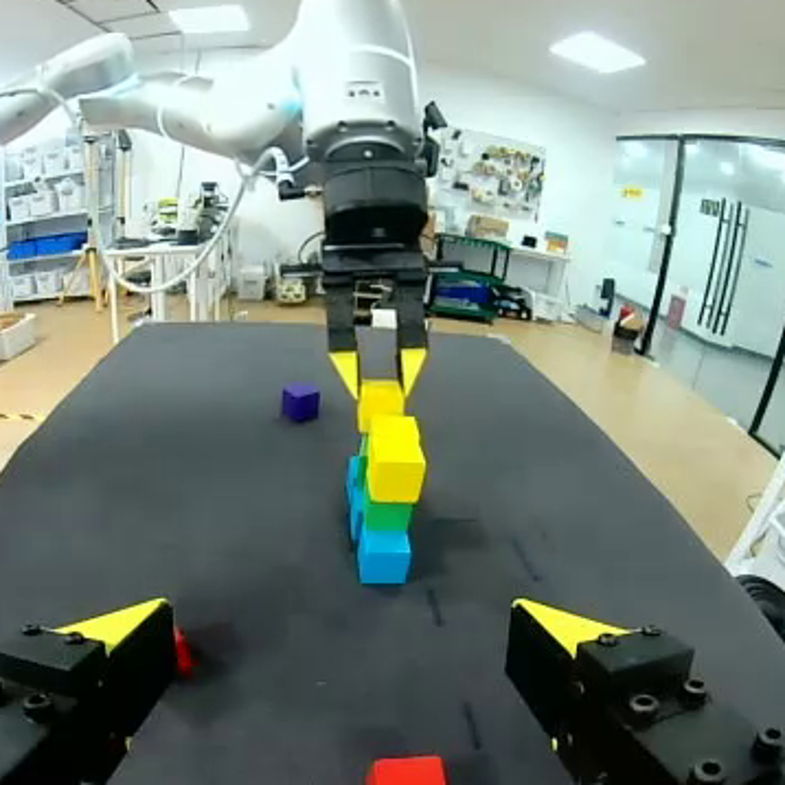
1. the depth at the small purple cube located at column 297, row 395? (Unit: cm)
47.8
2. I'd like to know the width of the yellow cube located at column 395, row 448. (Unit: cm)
3.2
